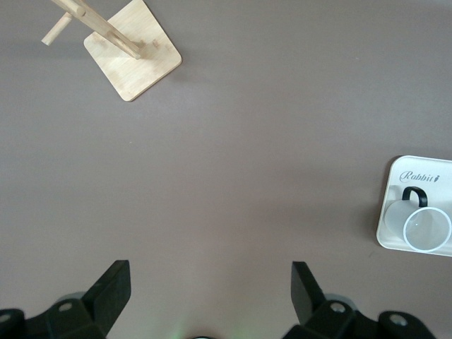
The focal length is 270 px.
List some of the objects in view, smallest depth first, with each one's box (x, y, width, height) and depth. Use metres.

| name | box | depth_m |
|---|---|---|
| wooden mug rack | [42, 0, 140, 101] | 0.545 |
| white mug | [384, 186, 68, 66] | 0.612 |
| white rectangular tray | [376, 155, 76, 101] | 0.616 |

